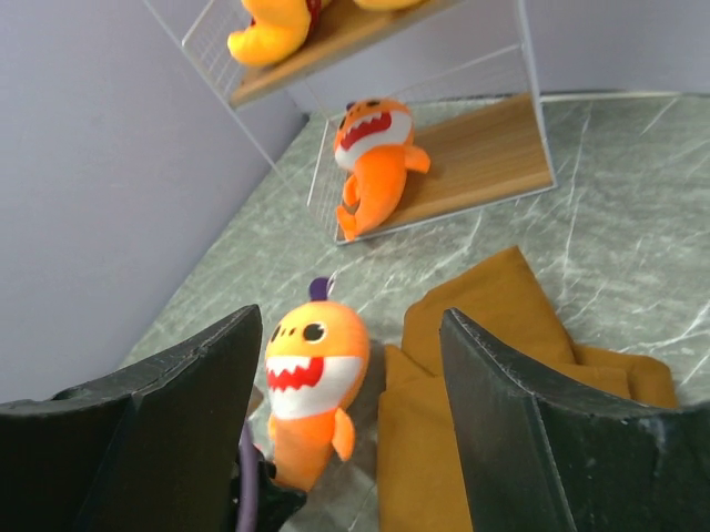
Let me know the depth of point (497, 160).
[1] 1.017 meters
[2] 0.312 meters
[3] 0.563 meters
3
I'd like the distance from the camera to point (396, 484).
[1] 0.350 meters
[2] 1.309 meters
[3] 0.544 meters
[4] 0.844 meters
1
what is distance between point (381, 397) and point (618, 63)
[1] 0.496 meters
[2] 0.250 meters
1
